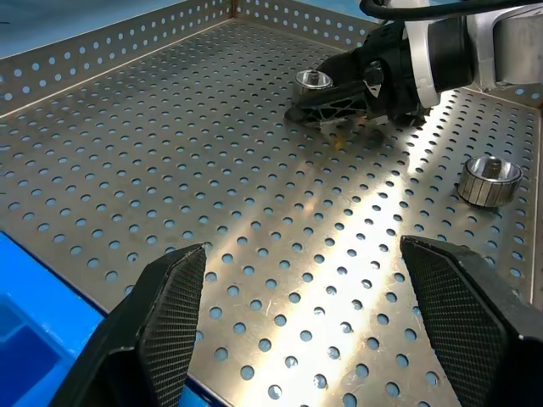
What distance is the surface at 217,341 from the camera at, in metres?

Around 0.186 metres

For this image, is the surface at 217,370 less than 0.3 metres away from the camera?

Yes

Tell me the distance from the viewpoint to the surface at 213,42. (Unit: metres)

Around 0.454 metres

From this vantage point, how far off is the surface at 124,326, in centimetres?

Around 6.4 centimetres

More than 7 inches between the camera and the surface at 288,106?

Yes

